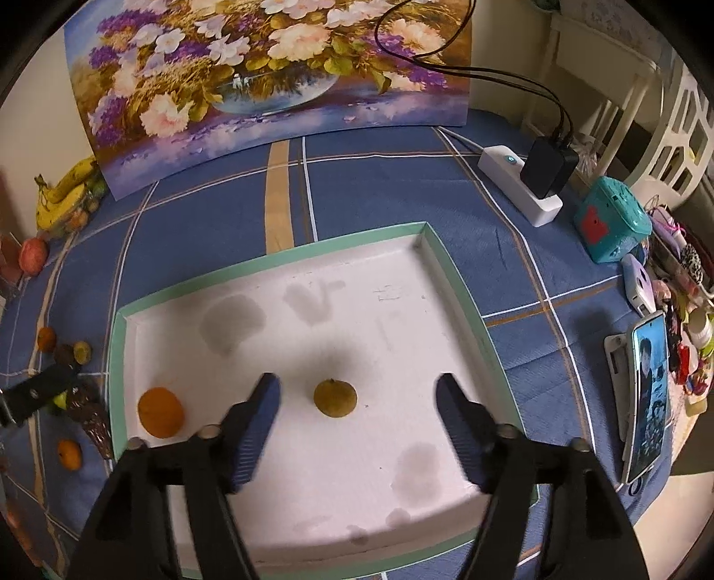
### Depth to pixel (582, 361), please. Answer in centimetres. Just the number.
18.3

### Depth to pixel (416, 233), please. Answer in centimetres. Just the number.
21.7

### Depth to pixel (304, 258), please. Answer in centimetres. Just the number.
21.0

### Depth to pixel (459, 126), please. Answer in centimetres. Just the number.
34.0

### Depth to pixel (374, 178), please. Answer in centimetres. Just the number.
27.2

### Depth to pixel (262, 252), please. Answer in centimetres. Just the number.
23.1

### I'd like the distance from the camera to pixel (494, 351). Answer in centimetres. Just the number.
16.2

